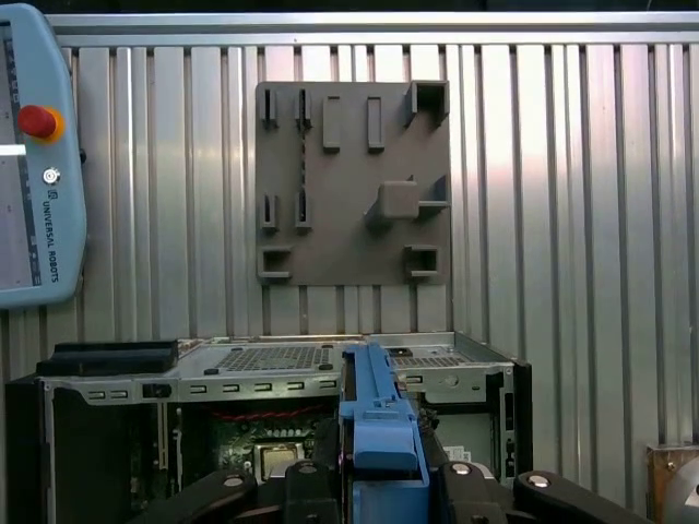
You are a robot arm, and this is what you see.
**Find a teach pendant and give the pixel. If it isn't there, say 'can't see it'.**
34,164

